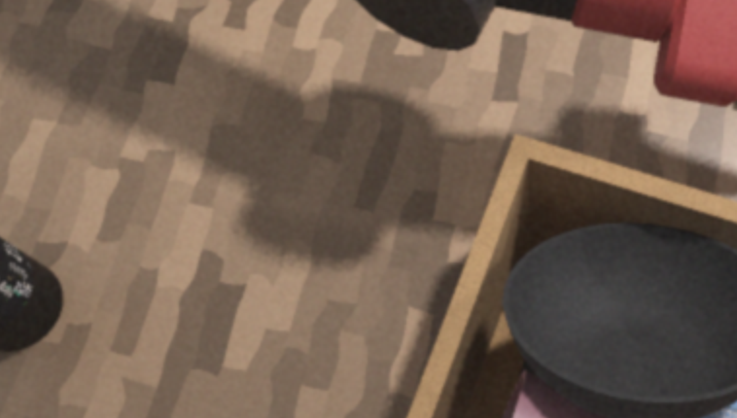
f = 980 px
**How far away from the viewer does the point at <489, 137> sit?**
Roughly 0.652 metres.

**Depth reading at the bowl at <646, 321>?**
Roughly 0.504 metres.

**The point at <691, 170> vs the point at <473, 310>: how much deeper into the scene is the first?**
Roughly 0.127 metres.

